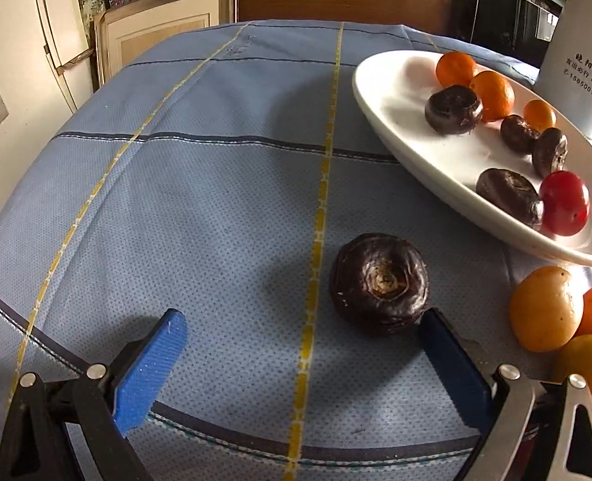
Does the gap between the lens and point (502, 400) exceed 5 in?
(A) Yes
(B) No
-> B
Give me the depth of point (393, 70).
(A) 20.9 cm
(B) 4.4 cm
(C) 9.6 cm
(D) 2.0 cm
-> A
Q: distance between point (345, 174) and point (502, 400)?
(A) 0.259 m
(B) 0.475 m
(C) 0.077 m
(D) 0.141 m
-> D
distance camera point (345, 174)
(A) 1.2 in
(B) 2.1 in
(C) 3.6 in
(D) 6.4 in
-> D
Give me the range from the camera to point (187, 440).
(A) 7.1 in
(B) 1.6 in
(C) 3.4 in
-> C
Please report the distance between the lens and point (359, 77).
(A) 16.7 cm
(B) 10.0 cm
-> A
